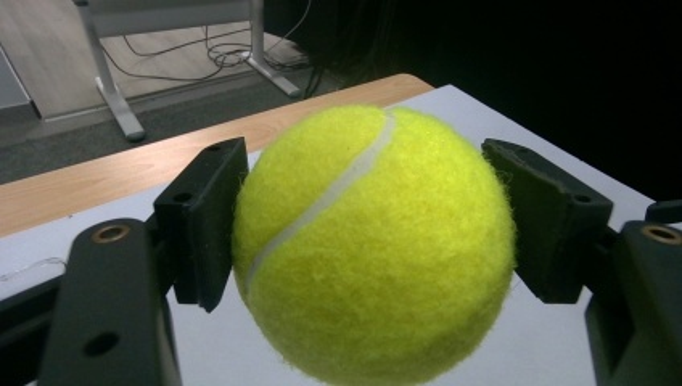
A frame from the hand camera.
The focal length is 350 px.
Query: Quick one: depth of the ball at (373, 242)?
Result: 0.07 m
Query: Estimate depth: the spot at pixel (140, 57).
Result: 1.95 m
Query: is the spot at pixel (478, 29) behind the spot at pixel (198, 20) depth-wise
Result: No
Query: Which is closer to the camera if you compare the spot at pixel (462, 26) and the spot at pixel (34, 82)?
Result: The spot at pixel (462, 26)
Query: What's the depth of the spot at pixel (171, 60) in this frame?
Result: 1.98 m
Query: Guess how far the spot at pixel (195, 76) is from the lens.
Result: 1.89 m
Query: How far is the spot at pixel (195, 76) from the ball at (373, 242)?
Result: 2.09 m
